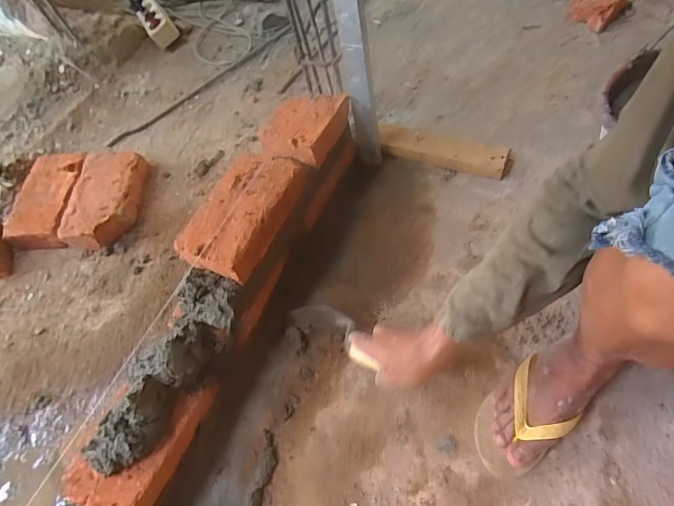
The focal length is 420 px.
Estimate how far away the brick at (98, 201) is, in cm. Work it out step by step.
Edges: (126, 151), (87, 250)
Actual span ≈ 20.0 cm
Span in pixels = √((126 − 87)² + (250 − 151)²) = 106 px
Distance = focal length × actual span ÷ span in pixels = 420 × 20.0 ÷ 106 = 79.2 cm
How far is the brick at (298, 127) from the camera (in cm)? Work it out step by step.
Edges: (260, 131), (345, 131)
Actual span ≈ 13.8 cm
Span in pixels = 345 − 260 = 85 px
Distance = focal length × actual span ÷ span in pixels = 420 × 13.8 ÷ 85 = 68.2 cm
